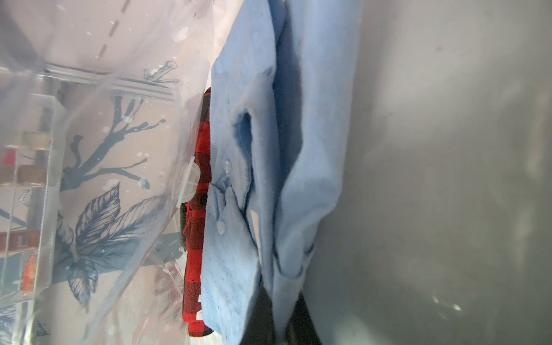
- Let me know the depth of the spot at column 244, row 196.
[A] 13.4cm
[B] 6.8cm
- [A] 13.4cm
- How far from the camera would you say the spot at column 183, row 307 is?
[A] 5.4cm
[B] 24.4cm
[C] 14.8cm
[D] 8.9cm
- [B] 24.4cm
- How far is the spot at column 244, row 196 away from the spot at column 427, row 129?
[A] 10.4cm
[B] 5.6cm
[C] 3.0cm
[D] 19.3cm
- [A] 10.4cm
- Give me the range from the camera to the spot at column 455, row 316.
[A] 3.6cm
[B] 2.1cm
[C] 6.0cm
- [C] 6.0cm
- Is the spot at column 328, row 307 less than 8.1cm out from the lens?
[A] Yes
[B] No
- [B] No
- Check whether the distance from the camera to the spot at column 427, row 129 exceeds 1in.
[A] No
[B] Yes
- [B] Yes
